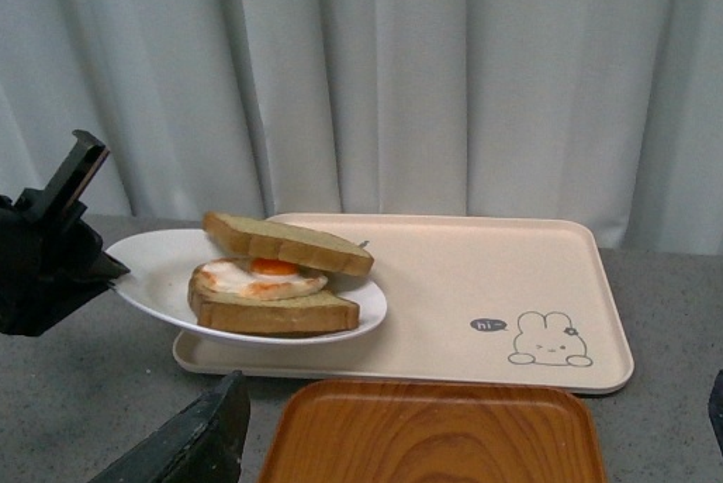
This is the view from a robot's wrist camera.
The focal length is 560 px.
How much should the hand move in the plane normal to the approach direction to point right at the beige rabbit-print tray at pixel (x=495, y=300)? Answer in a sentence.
Move 6.0 centimetres right and 23.2 centimetres down.
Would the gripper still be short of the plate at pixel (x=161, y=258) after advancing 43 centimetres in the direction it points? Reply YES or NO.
NO
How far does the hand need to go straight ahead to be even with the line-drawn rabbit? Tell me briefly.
Roughly 30.9 centimetres.
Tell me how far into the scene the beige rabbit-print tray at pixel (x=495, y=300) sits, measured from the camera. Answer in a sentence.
Its depth is about 53.4 centimetres.
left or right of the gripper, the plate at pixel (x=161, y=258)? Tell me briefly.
Left, I think.
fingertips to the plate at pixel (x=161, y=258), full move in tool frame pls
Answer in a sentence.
Go 22.8 centimetres left, 16.3 centimetres down and 32.6 centimetres forward.
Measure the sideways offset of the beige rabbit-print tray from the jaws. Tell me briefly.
For the beige rabbit-print tray: 6.0 centimetres right.
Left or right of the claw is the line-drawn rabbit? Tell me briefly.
right
